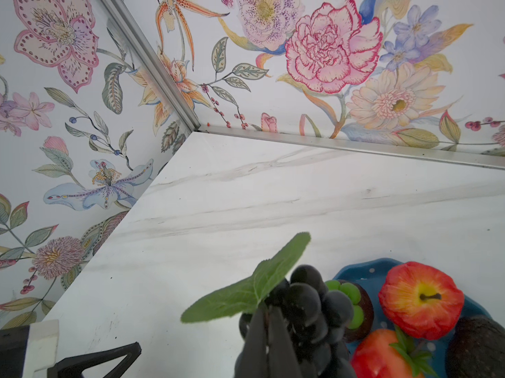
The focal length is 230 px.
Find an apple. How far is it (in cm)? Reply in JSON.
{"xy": [420, 297], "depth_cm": 21.6}
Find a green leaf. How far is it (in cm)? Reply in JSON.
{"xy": [248, 71], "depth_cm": 46.1}
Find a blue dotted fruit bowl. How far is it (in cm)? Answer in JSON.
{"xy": [368, 274], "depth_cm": 29.5}
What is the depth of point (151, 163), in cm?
62.9
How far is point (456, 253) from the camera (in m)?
0.291
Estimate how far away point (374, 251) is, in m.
0.324
